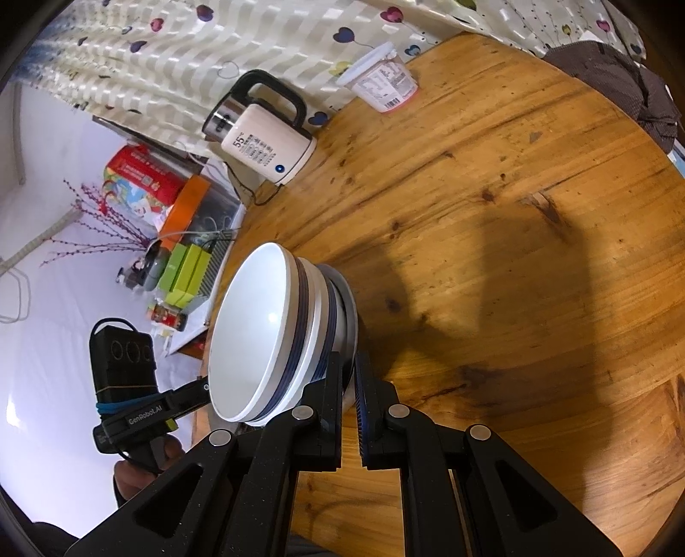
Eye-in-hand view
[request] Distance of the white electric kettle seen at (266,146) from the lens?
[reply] 18.2 inches
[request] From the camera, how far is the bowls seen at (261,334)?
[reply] 7.1 inches
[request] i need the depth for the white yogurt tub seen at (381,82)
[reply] 11.2 inches
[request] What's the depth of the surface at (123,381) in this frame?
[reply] 6.5 inches
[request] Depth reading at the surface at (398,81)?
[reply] 11.3 inches
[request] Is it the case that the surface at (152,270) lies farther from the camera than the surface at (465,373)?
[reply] yes
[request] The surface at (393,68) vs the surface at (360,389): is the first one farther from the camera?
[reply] yes
